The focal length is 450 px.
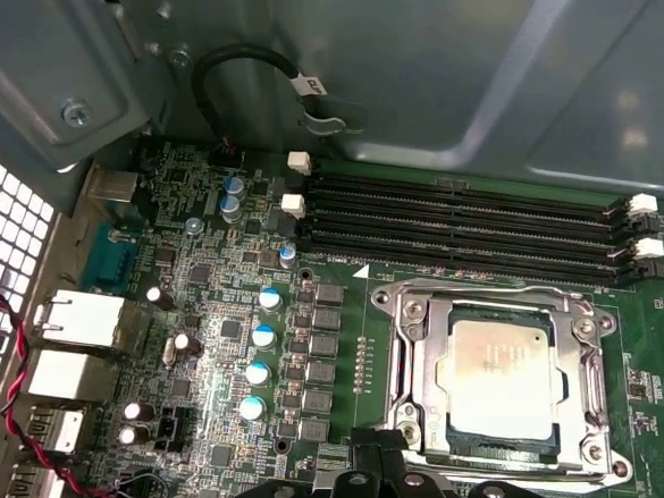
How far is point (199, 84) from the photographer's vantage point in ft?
0.530

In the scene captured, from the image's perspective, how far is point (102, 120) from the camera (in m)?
0.139

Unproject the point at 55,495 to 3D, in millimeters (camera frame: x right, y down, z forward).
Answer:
(-88, 78, 141)

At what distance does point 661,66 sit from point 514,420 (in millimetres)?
128

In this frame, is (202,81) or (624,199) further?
(624,199)

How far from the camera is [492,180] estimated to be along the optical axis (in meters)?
0.205

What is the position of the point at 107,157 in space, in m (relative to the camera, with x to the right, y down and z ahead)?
(-0.087, -0.036, 0.177)

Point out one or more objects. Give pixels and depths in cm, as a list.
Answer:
- cpu cover (497,300): 18.4 cm

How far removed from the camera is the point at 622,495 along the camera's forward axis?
160mm

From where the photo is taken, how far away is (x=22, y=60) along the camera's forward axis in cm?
11.1

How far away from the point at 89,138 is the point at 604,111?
0.177 m

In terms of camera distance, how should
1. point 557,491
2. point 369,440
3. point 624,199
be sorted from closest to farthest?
point 369,440, point 557,491, point 624,199

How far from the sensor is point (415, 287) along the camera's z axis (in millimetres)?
182

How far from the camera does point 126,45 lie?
13.1 cm

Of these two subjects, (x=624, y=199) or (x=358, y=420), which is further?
(x=624, y=199)

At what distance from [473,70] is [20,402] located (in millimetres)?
185

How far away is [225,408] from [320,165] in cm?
10.5

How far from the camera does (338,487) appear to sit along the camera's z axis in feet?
0.315
